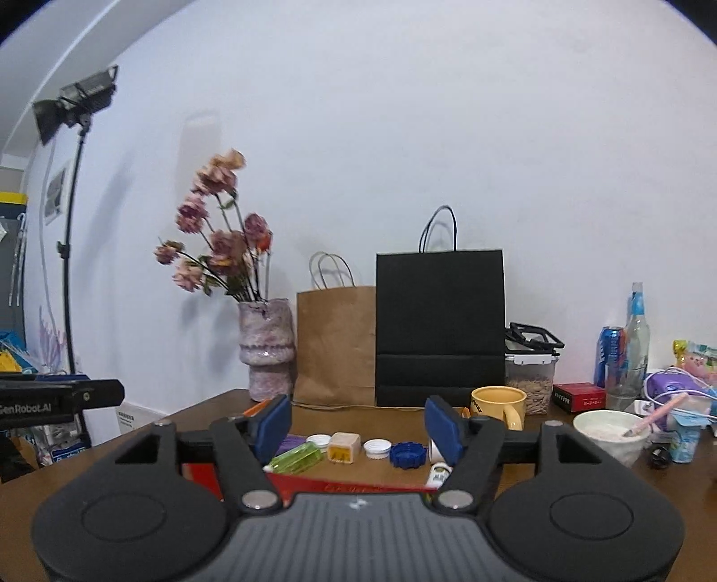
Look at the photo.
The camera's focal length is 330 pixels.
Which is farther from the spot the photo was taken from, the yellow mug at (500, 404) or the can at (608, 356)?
The farther one is the can.
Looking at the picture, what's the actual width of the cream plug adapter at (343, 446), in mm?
Approximately 48 millimeters.
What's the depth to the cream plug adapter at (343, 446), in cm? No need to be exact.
Roughly 46 centimeters from the viewpoint.
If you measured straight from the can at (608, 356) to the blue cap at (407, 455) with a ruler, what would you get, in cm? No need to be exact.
Somewhere around 50 centimeters.
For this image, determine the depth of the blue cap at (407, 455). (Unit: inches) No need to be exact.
Roughly 17 inches from the viewpoint.
